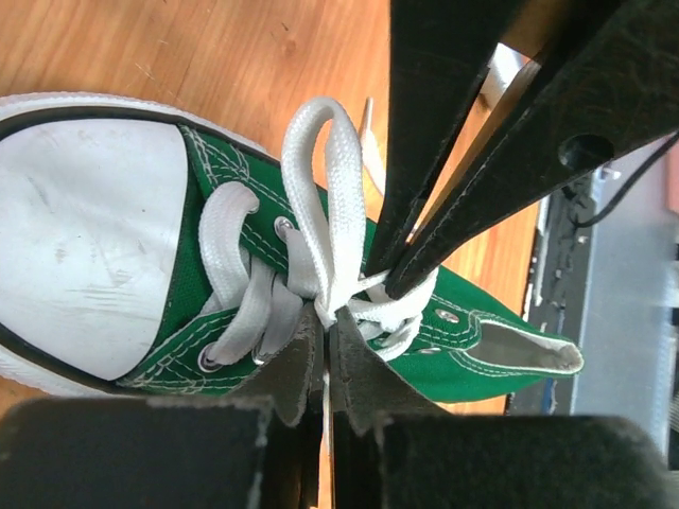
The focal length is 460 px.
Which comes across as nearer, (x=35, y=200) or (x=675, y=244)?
(x=35, y=200)

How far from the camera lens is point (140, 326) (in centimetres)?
11.3

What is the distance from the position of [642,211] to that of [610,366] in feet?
0.750

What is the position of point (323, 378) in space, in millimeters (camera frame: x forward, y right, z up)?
(93, -3, -25)

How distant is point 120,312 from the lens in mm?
110

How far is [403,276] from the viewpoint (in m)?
0.132

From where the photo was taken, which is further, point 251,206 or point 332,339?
point 251,206

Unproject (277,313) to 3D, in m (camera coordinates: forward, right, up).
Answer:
(0.136, -0.019, -0.018)

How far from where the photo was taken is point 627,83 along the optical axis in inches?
2.53

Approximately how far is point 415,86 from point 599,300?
1.606 ft

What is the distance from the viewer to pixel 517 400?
357 mm

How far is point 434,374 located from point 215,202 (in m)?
0.113

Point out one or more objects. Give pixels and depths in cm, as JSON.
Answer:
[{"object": "crossing", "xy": [328, 310], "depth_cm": 12.5}]

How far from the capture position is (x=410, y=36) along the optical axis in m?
0.077

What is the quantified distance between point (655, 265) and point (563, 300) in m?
0.353

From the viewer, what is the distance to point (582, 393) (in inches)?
17.78

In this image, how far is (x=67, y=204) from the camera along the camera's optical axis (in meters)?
0.103

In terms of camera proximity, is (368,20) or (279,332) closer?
(279,332)
